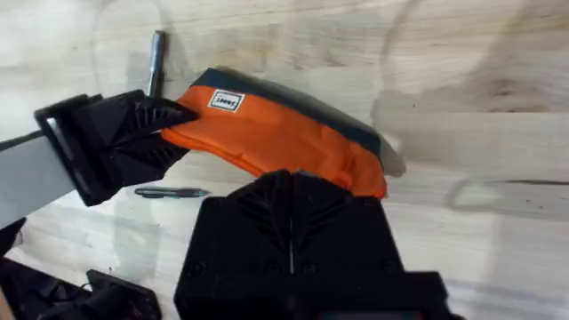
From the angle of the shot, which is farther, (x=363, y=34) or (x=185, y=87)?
(x=185, y=87)

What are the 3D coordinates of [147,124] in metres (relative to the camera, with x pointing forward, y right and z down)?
(0.309, -0.134, -0.029)

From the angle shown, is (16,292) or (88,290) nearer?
(88,290)

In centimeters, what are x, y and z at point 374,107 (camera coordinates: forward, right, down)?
(30.1, 8.0, -4.5)

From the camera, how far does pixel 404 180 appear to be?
1.024ft

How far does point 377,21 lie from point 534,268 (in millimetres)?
257

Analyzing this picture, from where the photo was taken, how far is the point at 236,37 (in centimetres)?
34.2

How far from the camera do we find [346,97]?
0.31 metres

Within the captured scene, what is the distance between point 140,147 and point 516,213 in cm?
34.6

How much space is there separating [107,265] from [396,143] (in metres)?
0.63

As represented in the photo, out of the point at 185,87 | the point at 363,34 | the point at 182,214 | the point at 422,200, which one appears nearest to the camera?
the point at 363,34

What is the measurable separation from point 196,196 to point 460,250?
323 mm

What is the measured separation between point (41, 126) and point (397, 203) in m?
0.34

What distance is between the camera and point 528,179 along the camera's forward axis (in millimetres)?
264

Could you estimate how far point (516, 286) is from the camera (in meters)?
0.30

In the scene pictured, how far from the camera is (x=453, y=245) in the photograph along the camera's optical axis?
31.3 cm

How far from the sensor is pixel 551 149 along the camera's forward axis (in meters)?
0.25

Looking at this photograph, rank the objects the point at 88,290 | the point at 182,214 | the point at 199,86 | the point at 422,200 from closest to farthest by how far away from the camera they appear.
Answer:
the point at 422,200 < the point at 199,86 < the point at 182,214 < the point at 88,290

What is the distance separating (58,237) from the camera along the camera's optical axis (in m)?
0.72

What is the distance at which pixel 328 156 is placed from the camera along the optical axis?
10.78 inches

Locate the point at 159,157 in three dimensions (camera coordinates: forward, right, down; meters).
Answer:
(0.324, -0.128, 0.002)

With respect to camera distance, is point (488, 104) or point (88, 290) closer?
point (488, 104)

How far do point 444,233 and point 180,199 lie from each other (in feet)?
1.16
